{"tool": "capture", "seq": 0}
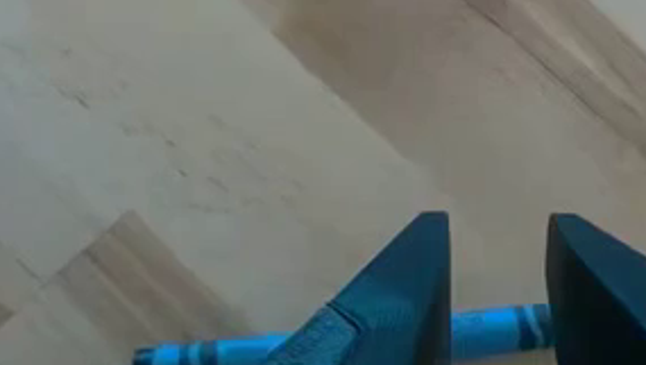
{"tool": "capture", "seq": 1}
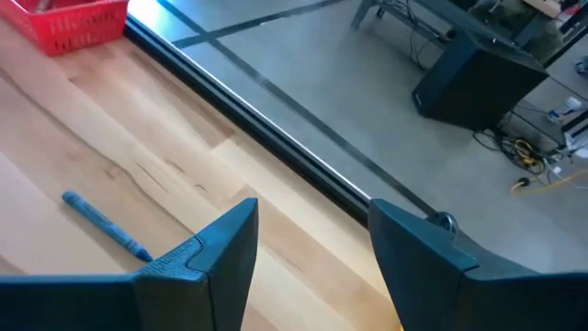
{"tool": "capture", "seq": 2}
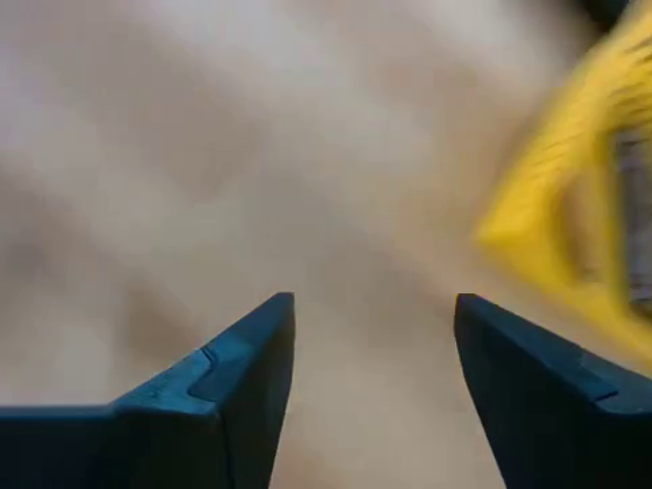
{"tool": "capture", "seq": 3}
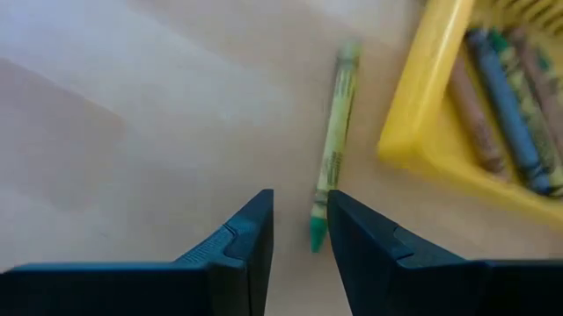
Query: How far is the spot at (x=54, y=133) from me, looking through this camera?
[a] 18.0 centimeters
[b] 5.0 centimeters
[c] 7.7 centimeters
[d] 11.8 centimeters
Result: [d]
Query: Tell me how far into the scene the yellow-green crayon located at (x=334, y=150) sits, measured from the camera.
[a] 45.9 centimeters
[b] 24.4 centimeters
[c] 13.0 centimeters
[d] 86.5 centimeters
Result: [c]
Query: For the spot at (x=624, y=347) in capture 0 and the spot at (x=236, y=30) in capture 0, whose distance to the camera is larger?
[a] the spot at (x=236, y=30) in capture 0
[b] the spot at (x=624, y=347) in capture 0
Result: [a]
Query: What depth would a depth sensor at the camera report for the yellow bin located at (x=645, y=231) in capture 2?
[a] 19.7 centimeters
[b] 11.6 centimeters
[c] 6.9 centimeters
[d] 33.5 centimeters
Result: [a]
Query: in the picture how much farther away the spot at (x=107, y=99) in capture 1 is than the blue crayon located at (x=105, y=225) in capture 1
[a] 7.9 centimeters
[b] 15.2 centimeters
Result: [a]
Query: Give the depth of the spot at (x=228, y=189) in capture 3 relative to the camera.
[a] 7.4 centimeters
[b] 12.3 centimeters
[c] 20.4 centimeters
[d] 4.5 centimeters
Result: [b]
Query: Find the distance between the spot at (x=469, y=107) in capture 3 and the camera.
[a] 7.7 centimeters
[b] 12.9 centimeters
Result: [b]
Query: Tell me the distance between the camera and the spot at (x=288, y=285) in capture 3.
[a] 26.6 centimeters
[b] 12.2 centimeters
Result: [b]
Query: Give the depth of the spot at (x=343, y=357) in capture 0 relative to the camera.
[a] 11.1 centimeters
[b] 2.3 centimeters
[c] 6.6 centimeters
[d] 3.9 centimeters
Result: [c]
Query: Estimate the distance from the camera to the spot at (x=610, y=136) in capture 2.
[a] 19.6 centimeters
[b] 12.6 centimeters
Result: [a]
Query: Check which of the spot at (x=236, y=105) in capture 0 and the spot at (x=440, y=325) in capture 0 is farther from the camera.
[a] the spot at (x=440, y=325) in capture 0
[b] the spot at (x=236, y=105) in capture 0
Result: [b]
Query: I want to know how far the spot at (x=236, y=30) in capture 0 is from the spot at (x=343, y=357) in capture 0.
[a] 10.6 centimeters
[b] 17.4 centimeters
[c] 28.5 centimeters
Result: [a]
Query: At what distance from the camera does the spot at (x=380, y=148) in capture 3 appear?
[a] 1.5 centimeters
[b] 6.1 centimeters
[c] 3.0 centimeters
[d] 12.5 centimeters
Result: [d]
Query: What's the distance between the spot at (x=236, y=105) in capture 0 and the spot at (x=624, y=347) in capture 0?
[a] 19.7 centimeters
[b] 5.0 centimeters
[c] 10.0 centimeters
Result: [c]
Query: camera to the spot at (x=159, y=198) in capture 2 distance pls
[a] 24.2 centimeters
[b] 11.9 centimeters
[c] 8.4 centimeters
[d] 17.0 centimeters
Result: [d]
